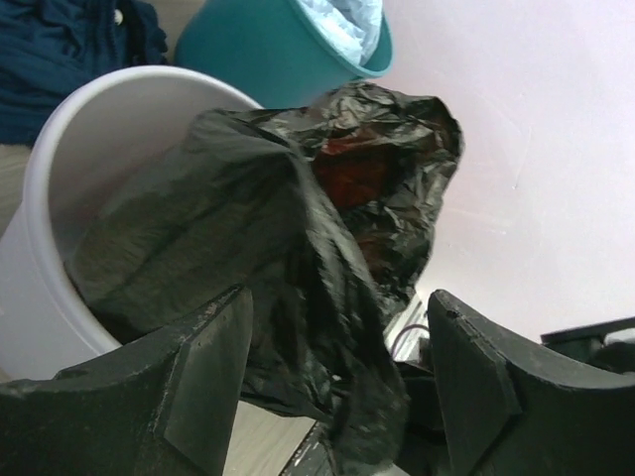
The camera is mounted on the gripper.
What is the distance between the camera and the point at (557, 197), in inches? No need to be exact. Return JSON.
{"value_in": 30}

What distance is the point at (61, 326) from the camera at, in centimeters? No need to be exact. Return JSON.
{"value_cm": 25}

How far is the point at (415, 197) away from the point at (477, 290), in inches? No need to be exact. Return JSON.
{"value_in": 29}

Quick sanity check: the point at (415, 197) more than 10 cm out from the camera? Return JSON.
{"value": true}

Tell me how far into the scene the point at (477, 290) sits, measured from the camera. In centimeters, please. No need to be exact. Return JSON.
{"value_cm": 91}

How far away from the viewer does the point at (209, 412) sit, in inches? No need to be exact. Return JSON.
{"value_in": 4}

